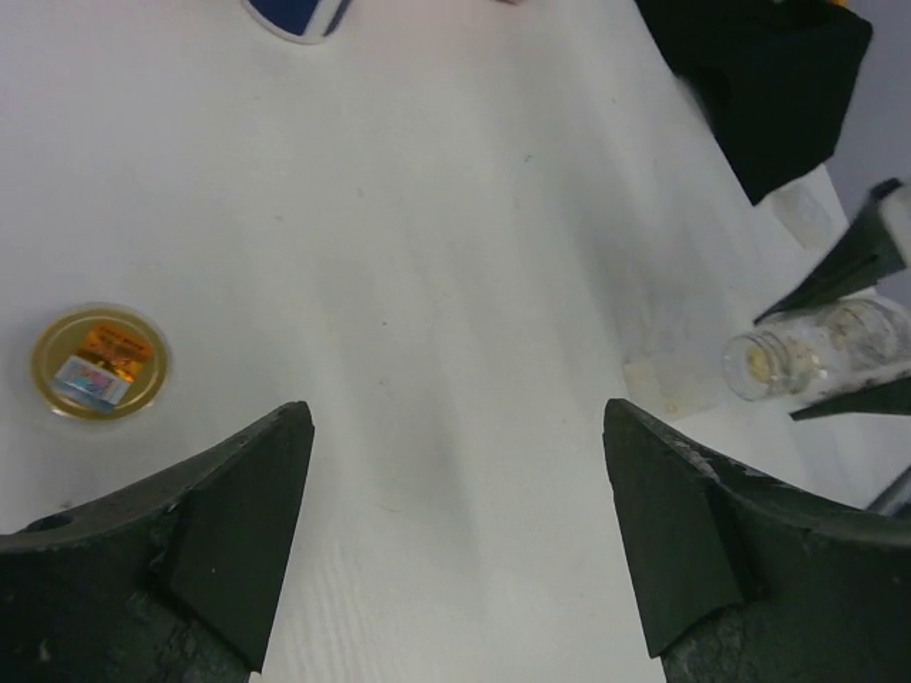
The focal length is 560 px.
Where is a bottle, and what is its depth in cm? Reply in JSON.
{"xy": [814, 355], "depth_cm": 26.8}
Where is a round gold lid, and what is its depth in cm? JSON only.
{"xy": [100, 362], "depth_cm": 16.9}
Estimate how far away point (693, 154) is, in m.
0.461
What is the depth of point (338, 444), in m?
0.218
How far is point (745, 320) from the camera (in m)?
0.431
